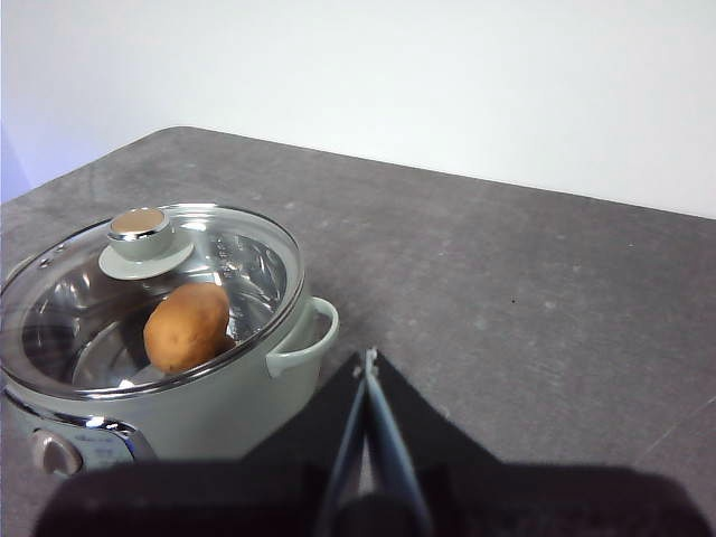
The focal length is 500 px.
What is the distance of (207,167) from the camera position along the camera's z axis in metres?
0.902

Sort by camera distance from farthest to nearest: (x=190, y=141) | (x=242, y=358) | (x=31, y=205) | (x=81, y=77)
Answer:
(x=81, y=77) > (x=190, y=141) > (x=31, y=205) > (x=242, y=358)

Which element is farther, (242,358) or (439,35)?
(439,35)

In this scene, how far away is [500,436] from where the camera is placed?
1.445 feet

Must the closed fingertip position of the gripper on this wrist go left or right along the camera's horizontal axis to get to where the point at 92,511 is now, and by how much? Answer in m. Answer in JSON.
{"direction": "left", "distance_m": 0.028}

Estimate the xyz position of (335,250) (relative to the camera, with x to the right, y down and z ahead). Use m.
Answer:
(-0.043, -0.023, 0.680)

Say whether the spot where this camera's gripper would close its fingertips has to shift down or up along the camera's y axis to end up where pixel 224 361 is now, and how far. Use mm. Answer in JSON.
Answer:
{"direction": "down", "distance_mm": 38}

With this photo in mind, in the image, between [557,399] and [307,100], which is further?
[307,100]

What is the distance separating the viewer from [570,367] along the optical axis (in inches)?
19.65

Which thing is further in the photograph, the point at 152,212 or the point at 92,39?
the point at 92,39

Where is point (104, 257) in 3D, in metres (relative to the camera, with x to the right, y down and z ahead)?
(-0.198, -0.007, 0.383)

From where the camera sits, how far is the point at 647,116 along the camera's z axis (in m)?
0.676

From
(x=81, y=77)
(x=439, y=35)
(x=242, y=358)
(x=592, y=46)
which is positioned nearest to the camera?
(x=242, y=358)

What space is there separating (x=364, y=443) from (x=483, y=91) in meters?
0.726

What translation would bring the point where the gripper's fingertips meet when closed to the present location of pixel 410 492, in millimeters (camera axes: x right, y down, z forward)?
(7, 9, -55)

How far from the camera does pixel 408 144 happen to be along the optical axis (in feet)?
2.832

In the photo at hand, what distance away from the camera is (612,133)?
708 millimetres

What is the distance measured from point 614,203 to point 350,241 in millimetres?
395

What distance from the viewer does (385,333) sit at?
547 mm

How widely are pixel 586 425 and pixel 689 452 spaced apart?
0.264ft

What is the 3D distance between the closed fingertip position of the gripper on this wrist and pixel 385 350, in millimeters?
399

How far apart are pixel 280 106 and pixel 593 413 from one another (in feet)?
2.438

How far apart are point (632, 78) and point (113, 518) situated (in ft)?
2.502

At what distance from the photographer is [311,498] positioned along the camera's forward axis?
6.3 cm

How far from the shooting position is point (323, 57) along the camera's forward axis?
84.5 centimetres

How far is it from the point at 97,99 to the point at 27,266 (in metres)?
0.858

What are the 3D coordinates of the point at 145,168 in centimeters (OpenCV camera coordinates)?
(-39.5, -17.7, 90.6)
